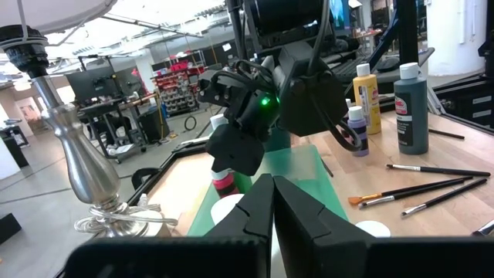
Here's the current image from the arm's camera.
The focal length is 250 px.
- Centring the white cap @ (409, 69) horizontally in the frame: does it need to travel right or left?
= left
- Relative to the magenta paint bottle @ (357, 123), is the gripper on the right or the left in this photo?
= left
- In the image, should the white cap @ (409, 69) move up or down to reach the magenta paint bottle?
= down
